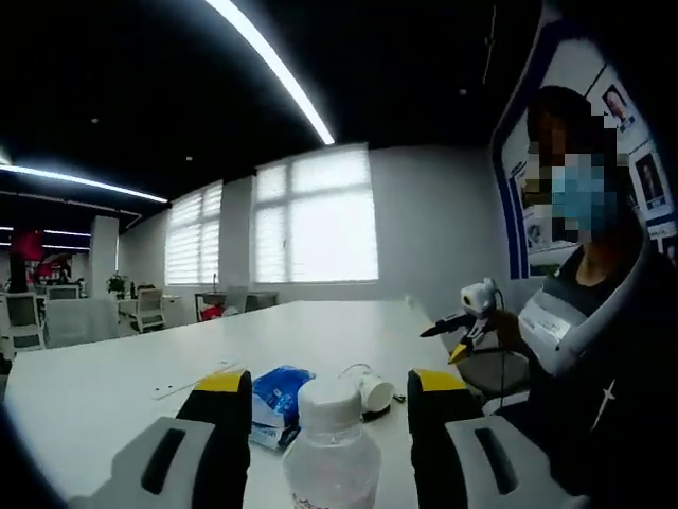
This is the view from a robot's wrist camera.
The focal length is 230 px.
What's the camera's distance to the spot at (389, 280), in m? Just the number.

2.338

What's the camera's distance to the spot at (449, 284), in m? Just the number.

2.124

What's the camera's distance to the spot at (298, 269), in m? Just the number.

2.684

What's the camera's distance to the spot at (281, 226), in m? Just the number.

2.791

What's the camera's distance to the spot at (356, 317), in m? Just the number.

1.230

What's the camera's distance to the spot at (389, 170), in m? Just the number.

2.373

